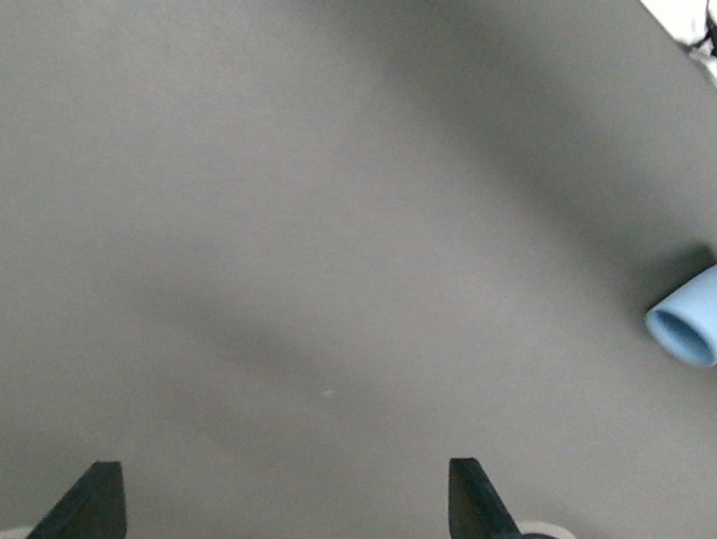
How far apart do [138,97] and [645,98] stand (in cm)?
47.1

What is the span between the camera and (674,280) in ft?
2.046

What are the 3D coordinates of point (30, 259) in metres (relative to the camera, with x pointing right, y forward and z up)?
(-0.271, 0.442, 0.008)

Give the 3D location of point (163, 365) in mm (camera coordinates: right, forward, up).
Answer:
(-178, 493, -87)

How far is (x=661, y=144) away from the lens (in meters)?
0.577

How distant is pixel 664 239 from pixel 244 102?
45.5 centimetres

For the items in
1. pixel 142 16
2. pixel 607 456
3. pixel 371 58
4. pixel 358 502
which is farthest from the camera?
pixel 607 456

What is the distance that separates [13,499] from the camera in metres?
0.483

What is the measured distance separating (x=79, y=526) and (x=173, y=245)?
37.4 centimetres

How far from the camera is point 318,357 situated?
1.746 ft

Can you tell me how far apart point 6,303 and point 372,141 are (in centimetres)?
34.1

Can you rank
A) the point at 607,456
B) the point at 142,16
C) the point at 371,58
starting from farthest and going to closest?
the point at 607,456
the point at 371,58
the point at 142,16

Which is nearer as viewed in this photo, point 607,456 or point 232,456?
point 232,456

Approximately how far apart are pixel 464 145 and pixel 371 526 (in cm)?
40.8

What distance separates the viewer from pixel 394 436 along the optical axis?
577 mm

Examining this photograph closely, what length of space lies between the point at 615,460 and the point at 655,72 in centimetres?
42.9

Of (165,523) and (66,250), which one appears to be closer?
(66,250)

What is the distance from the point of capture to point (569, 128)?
546 millimetres

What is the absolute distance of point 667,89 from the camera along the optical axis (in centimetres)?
56.5

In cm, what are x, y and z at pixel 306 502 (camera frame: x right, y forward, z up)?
(-5.4, 56.7, -24.2)

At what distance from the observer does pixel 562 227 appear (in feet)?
1.869

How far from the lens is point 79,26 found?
41.3 cm

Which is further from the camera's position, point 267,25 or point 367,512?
point 367,512
